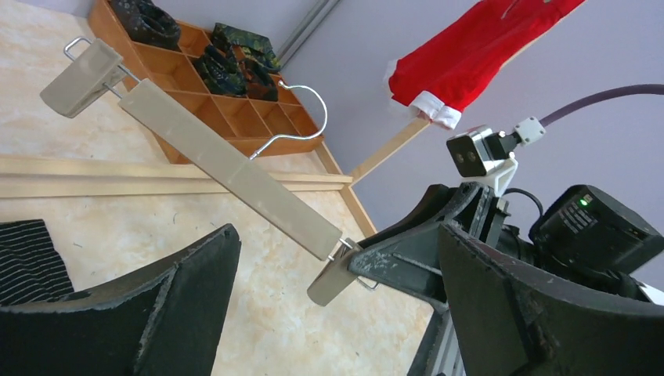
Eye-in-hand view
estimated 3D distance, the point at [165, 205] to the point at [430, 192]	30.1 centimeters.
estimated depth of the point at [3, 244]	25.9 centimeters.
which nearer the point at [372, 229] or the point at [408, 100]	The point at [408, 100].
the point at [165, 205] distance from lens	39.8 centimeters.
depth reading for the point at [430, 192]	31.2 centimeters.
